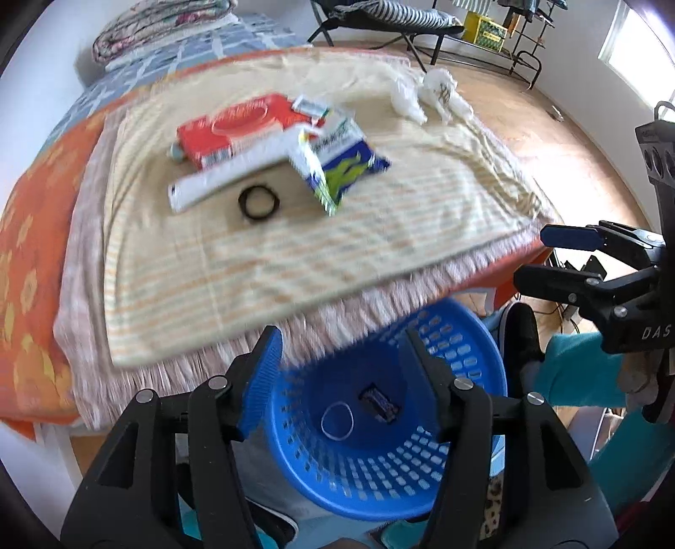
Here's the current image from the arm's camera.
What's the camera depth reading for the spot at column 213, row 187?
212 mm
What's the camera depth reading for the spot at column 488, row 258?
234 mm
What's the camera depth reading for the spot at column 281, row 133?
233 mm
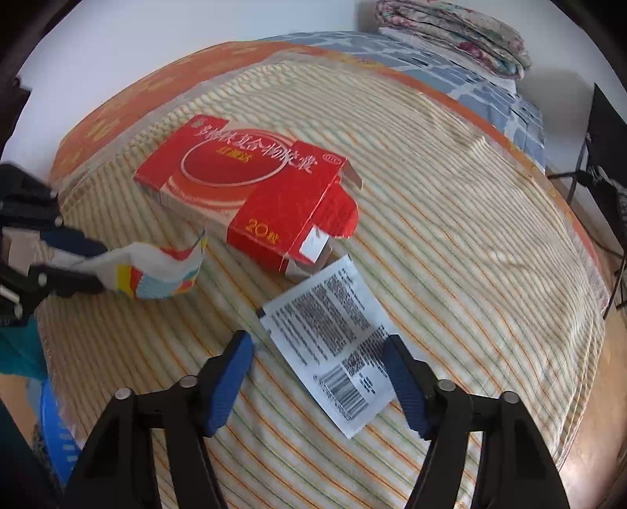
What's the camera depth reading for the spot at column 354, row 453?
96 mm
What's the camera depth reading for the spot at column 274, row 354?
116 mm
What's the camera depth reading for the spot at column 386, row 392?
111 mm
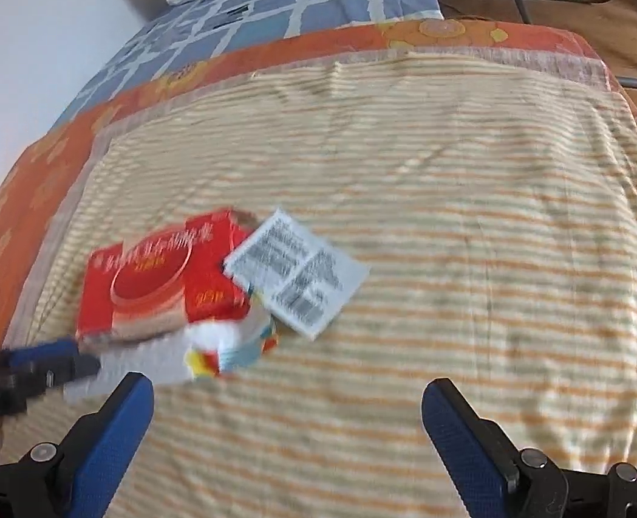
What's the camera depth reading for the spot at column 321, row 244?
248 mm
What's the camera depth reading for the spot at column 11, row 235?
474 mm
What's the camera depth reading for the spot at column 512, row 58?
305 mm
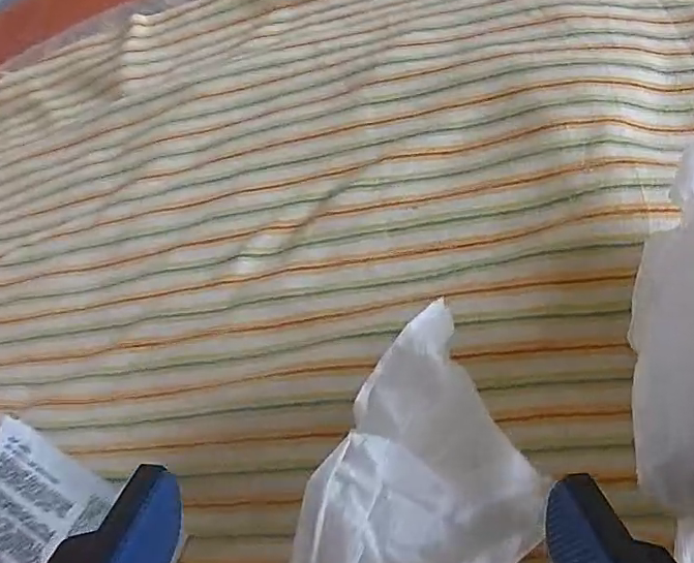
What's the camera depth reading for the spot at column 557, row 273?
168 mm
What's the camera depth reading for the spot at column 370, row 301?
183 mm
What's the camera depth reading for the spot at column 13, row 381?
213 mm
